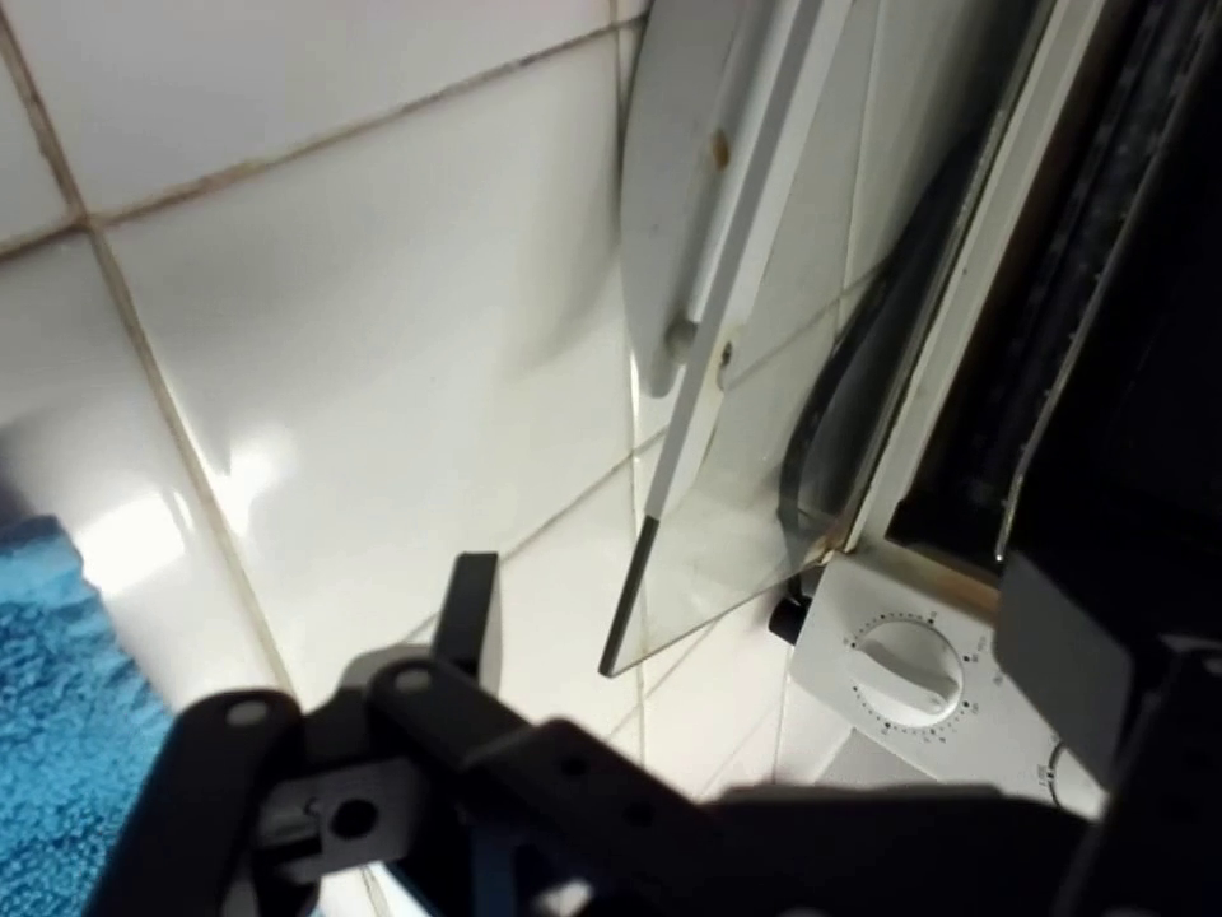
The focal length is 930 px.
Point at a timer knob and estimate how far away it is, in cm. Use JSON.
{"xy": [901, 664], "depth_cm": 35.4}
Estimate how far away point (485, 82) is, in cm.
16.7
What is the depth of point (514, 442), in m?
0.216
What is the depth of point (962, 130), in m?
0.343
